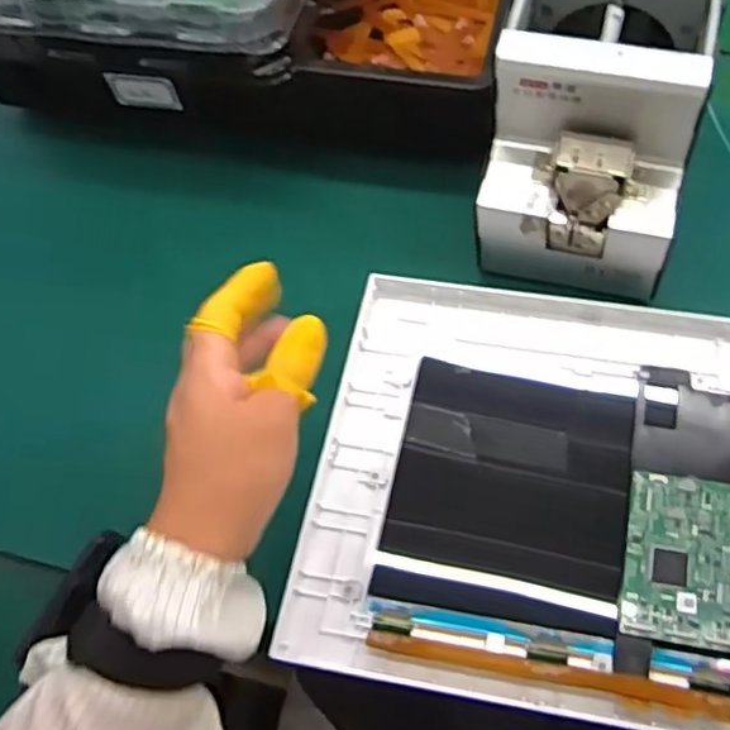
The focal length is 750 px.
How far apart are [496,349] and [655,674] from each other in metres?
0.224

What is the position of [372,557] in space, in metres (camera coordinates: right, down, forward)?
(0.006, 0.117, 0.453)

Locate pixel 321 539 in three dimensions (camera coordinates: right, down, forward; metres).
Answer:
(-0.024, 0.106, 0.456)

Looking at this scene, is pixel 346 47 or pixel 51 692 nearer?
pixel 51 692

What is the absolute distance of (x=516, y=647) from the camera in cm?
41.0

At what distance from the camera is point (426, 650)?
41.6 cm

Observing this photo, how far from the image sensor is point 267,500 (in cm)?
36.2

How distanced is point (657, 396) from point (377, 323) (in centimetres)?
19.2

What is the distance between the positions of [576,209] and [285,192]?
0.354 m

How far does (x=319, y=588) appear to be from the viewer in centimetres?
44.5

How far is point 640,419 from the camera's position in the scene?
17.83 inches

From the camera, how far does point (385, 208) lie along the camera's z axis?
0.724 m

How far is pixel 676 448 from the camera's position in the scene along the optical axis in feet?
1.459

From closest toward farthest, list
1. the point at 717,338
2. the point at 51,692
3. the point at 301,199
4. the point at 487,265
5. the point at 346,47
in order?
the point at 51,692 < the point at 717,338 < the point at 487,265 < the point at 346,47 < the point at 301,199

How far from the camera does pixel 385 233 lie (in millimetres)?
712

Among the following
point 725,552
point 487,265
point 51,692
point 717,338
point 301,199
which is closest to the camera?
point 51,692

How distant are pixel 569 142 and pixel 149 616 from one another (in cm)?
35.0

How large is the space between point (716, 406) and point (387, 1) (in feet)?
1.517

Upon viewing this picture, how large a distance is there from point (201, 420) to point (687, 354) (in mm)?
309

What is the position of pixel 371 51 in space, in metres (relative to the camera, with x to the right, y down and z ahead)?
(0.008, -0.265, 0.642)

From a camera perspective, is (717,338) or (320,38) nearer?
(717,338)

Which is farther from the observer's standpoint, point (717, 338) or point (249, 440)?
point (717, 338)

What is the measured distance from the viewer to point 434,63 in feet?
2.072
